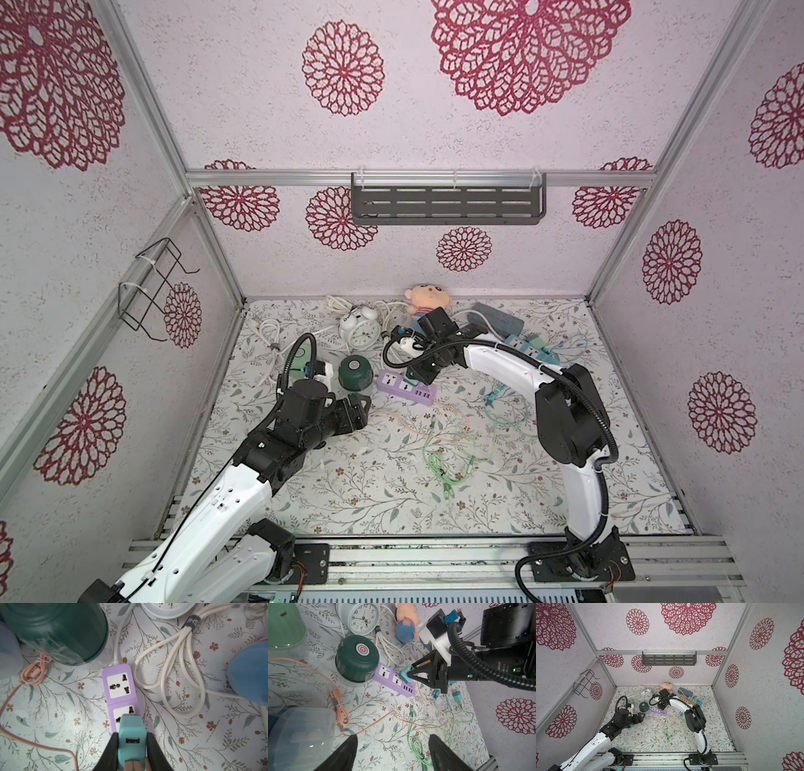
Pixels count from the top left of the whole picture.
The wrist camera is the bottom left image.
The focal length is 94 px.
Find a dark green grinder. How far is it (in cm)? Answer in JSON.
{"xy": [57, 632], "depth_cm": 8.0}
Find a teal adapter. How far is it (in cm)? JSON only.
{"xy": [131, 726], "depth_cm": 8.6}
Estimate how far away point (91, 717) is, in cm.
17.6
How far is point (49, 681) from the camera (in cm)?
18.2
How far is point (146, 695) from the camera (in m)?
0.178
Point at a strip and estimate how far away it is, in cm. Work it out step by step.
Pixel: (118, 670)
Opposite edges: (106, 700), (136, 694)
Size in the image = √((136 − 106)² + (700 − 694)²) = 31 px
Real size ≈ 4.9 cm
Distance = focal length × real size ÷ size in the image = 94 × 4.9 ÷ 31 = 14.9 cm
